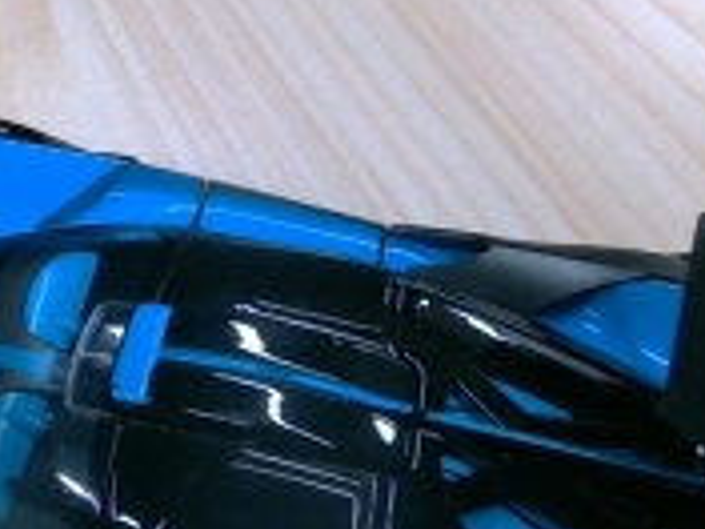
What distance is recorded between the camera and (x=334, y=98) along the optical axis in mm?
159

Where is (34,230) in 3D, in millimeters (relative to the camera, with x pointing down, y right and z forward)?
(-4, -42, 109)

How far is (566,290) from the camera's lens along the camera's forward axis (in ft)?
0.370

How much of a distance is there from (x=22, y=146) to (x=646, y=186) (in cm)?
10.5

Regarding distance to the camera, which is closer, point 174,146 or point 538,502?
point 538,502

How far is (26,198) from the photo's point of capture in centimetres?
11.0

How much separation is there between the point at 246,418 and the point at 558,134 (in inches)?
3.69

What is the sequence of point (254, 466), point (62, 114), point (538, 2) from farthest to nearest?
point (538, 2) > point (62, 114) > point (254, 466)

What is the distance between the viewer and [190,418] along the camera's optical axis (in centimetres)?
9.1

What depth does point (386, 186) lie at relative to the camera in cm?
15.1

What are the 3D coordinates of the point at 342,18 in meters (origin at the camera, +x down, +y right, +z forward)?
(-0.048, -0.002, 0.170)

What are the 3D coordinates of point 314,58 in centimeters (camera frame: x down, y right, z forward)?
(-3.9, -0.8, 16.3)

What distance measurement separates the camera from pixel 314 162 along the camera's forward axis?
5.94 inches

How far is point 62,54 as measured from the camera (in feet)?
0.506

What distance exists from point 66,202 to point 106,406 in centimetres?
3.3

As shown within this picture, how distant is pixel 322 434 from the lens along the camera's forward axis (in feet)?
0.303

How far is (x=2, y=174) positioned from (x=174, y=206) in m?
0.023

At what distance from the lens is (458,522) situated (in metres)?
0.093

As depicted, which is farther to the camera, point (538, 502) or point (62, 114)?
point (62, 114)

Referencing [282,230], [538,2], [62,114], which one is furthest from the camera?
[538,2]

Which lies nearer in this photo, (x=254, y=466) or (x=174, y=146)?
(x=254, y=466)

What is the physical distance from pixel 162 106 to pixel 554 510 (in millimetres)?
94

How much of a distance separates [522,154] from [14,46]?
0.095 metres
